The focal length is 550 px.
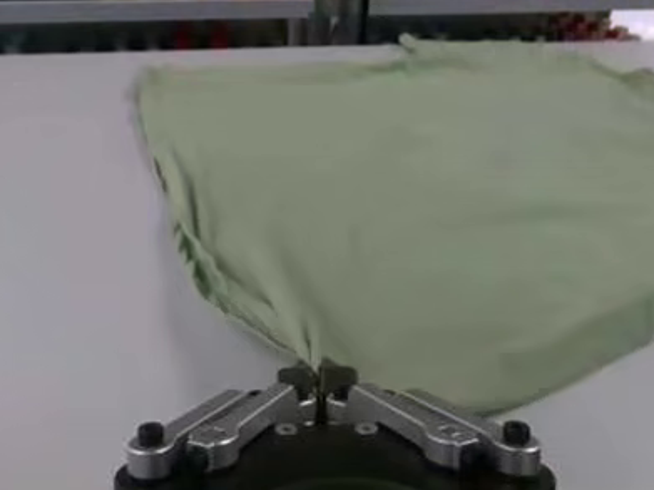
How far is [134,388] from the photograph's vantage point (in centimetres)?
26.1

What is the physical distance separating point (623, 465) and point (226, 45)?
115.7cm

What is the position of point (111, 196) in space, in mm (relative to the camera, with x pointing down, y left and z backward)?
(-35, 158, -390)

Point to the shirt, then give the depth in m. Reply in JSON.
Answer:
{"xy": [482, 209], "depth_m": 0.392}

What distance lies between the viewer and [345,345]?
285mm

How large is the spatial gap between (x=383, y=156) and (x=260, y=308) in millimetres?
200

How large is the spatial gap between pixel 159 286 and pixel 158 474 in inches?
7.17

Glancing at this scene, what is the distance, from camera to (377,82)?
1.843 ft

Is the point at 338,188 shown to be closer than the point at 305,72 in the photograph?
Yes

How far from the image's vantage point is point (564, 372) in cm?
28.1

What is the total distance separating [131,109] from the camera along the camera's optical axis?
0.502m

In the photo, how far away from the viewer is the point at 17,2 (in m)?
0.955

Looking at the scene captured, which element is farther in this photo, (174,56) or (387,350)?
(174,56)

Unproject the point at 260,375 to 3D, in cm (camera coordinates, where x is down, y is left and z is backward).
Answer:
(6.5, 3.4, -27.5)

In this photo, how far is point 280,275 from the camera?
318 mm

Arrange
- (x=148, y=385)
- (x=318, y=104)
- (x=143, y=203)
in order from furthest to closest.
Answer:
(x=318, y=104)
(x=143, y=203)
(x=148, y=385)

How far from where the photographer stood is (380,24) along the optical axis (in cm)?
139.2

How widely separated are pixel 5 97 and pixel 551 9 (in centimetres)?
118.2
